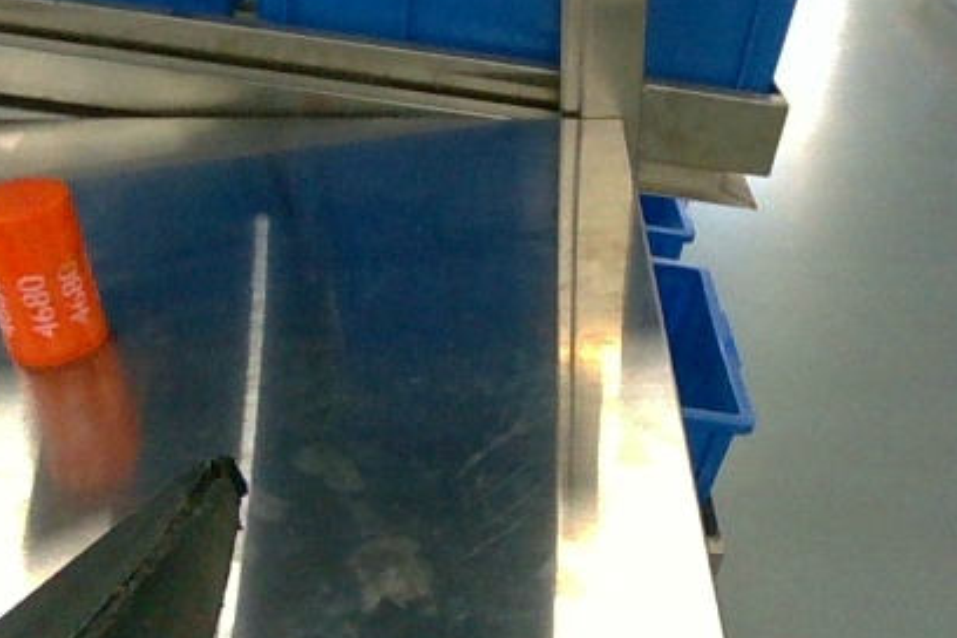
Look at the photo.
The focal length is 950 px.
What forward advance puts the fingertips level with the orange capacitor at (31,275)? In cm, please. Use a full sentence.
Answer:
Moving straight along its axis, the tool tip reaches the level of the orange capacitor at (31,275) after 30.2 centimeters.
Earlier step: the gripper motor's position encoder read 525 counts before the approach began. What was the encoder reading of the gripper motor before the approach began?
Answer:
It was 525 counts.
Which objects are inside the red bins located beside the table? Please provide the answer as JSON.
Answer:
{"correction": "The bins beside the table are blue, not red.", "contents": "No objects can be clearly seen inside them."}
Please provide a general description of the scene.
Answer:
The photo shows a shiny metal work surface with an orange item marked with white digits standing at the left and a dark gripper finger reaching in from the lower left. Blue plastic containers are visible at the top and beyond the right edge of the surface. A plain grey floor extends along the right side.
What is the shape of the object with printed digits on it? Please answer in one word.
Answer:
Cylindrical
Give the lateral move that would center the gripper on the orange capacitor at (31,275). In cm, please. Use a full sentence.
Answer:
Lining my fingers up with the orange capacitor at (31,275) takes a sideways move of 24.5 centimeters left.
